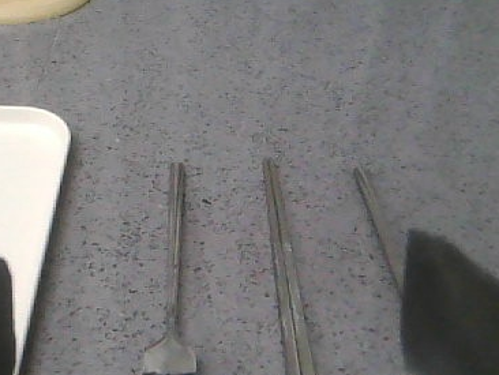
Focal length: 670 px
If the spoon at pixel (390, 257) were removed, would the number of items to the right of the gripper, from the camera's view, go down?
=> yes
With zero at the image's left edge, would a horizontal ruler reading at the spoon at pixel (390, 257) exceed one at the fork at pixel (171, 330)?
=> yes
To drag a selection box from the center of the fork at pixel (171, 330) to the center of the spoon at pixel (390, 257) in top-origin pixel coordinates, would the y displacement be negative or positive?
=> negative
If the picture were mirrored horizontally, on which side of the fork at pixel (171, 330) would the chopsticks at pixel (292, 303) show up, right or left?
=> left
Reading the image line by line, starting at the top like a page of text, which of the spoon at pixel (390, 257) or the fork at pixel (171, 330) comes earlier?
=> the spoon
